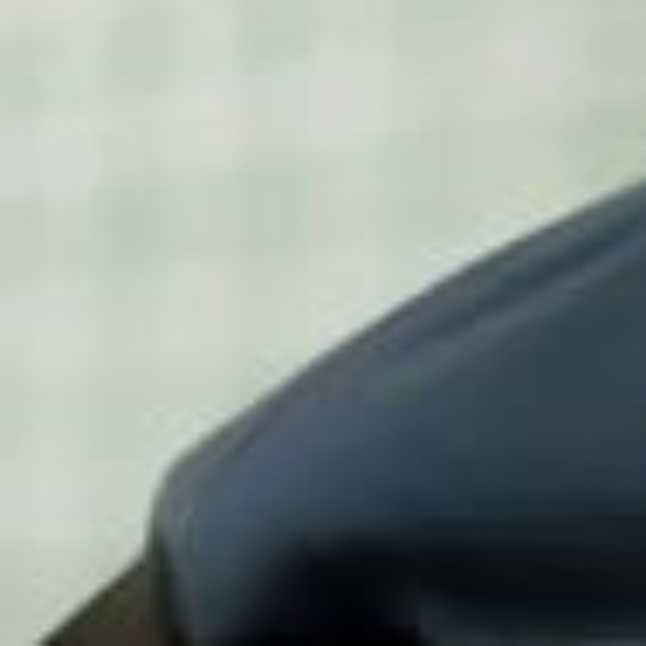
measured depth of point x=326, y=326	24 inches
distance from camera to point x=147, y=202	27 inches
range to point x=175, y=353	26 inches
distance camera to point x=353, y=127	25 inches
